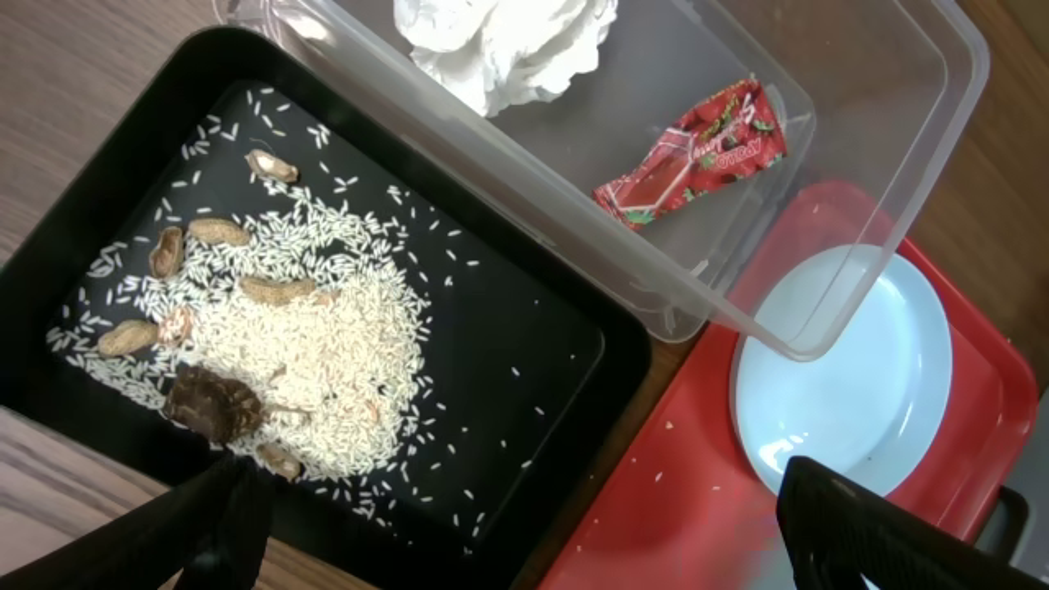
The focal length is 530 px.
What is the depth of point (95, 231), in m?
0.242
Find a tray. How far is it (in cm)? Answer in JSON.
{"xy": [526, 322], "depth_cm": 31.2}
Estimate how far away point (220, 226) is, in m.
0.263
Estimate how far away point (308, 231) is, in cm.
27.5
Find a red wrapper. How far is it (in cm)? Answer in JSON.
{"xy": [723, 141], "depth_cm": 32.0}
